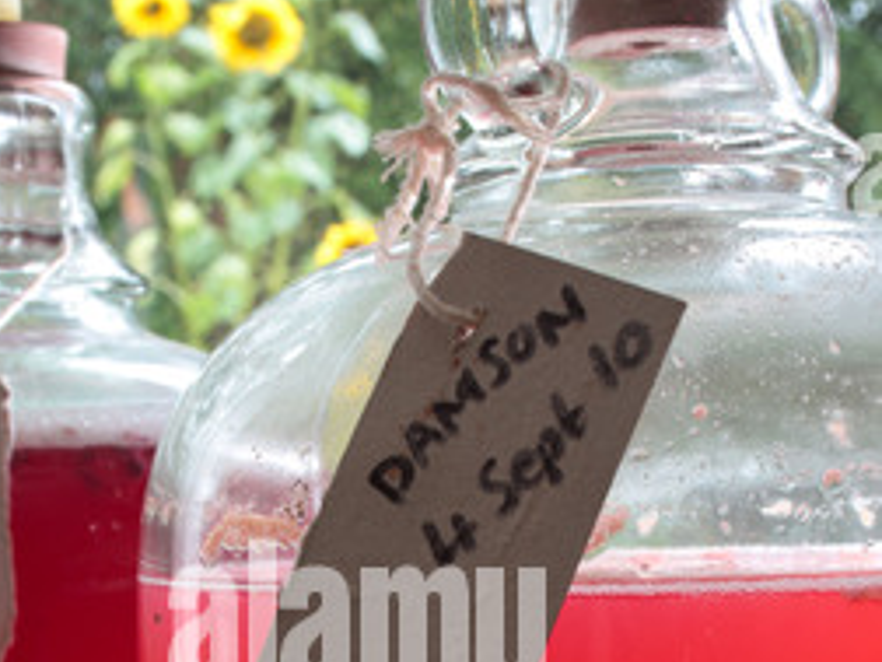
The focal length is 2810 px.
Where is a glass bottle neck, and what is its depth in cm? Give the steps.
Location: (684, 124)
Edge pixels: (467, 145), (824, 117)
Span in the image = √((824 − 467)² + (145 − 117)²) = 358 px
True span ≈ 6.7 cm
Distance = focal length × true span ÷ span in the image = 2810 × 6.7 ÷ 358 = 52.6 cm
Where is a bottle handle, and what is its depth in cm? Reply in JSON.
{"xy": [806, 33], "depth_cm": 54.7}
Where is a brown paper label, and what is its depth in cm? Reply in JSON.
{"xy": [442, 523], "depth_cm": 45.8}
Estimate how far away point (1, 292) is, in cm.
63.6
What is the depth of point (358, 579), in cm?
46.0
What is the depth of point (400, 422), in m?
0.461
